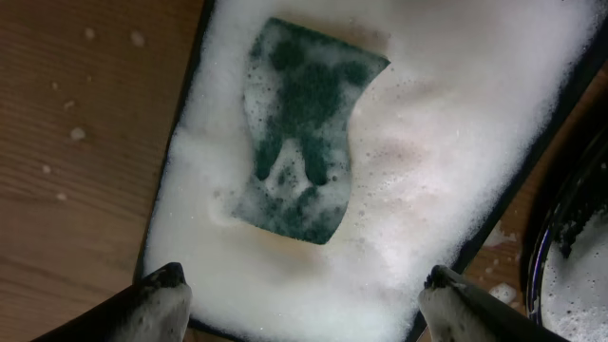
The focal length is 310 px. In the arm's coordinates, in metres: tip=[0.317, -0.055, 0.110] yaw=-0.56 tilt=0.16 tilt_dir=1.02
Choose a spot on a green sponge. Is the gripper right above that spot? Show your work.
Green sponge: at (304, 133)
Going straight down, the gripper lands at: (305, 176)
Offset right in the picture ≈ -0.001 m
Offset up in the picture ≈ 0.028 m
Picture right, in the arm's axes = (cos(yaw), sin(yaw)) = (cos(-0.56), sin(-0.56)) = (0.847, -0.531)
Picture up, in the arm's axes = (-sin(yaw), cos(yaw)) = (0.531, 0.847)
Move = offset right × picture right + offset up × picture up = -0.001 × (0.847, -0.531) + 0.028 × (0.531, 0.847) = (0.014, 0.024) m
Goal = tip + move = (0.317, -0.055) + (0.014, 0.024) = (0.331, -0.031) m
Distance to move = √(0.014² + 0.024²) = 0.028 m
Lined up (within 0.02 m)? 0.028 ≥ 0.02, so no
